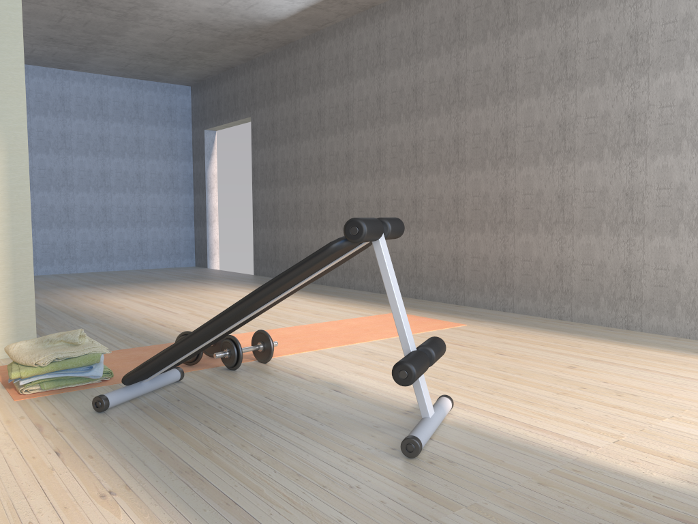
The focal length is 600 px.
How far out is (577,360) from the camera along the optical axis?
10.3ft

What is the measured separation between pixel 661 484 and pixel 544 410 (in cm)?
66

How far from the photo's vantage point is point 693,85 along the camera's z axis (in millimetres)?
3579

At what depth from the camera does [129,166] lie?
878 centimetres

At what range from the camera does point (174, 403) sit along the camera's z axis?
8.06ft

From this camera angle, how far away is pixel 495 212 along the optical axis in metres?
4.78

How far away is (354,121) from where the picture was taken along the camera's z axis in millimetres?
6142

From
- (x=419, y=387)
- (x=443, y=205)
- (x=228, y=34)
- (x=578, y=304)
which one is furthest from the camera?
(x=228, y=34)

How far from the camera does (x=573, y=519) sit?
1497mm

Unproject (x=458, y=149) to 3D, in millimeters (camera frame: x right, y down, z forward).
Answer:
(915, -938, 5056)

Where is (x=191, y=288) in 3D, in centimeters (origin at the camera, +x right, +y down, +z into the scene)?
(-169, 28, 650)

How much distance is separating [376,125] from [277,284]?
4.06 m

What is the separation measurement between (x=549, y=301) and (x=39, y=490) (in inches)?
143

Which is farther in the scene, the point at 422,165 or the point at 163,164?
the point at 163,164

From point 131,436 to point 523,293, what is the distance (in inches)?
129

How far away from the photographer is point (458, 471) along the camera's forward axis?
5.85ft

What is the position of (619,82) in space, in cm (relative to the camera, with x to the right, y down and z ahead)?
(176, -116, 393)

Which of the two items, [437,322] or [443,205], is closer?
[437,322]

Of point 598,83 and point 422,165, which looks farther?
point 422,165

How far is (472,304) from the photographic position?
16.5 ft

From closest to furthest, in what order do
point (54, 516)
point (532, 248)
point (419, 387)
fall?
point (54, 516)
point (419, 387)
point (532, 248)

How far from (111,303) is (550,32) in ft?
13.8

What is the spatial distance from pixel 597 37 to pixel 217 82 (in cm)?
580
